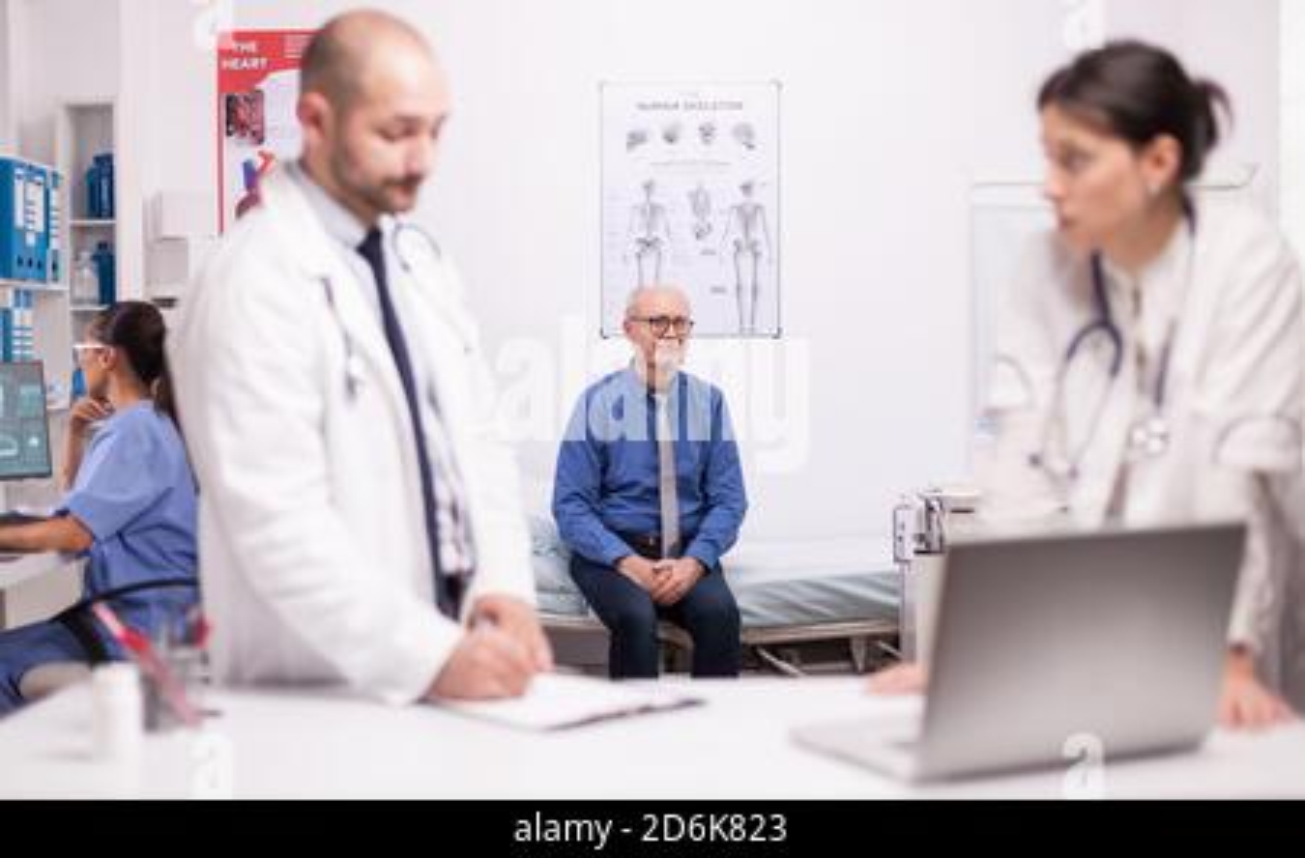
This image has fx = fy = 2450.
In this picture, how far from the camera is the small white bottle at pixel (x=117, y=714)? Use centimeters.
247 cm.
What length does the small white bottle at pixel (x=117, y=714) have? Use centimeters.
10 cm.
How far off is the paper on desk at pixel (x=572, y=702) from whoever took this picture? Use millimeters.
2656 mm.
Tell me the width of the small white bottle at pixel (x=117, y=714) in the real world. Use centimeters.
5 cm.
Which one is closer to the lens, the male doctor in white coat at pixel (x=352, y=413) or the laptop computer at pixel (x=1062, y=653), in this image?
The laptop computer.
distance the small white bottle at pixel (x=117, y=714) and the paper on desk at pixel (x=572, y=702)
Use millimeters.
490 mm.
